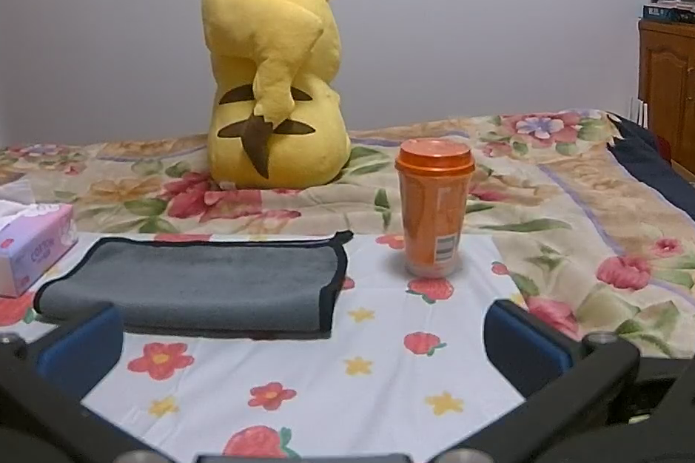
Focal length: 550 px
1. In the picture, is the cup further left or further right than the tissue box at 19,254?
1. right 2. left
1
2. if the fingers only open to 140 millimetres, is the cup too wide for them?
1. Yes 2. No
2
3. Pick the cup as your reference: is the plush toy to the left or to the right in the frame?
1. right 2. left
2
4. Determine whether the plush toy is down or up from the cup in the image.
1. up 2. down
1
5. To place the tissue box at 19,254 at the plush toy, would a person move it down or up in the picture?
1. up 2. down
1
